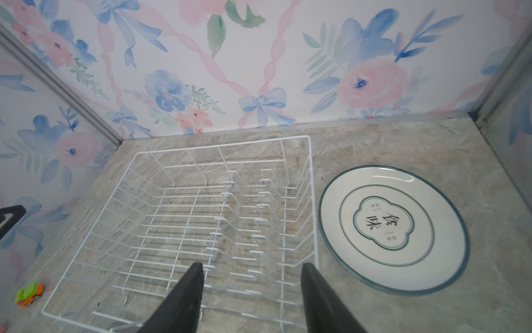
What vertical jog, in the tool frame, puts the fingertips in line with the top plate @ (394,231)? down 0.137 metres
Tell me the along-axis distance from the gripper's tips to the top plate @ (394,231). 0.161 metres
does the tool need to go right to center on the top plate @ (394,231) yes
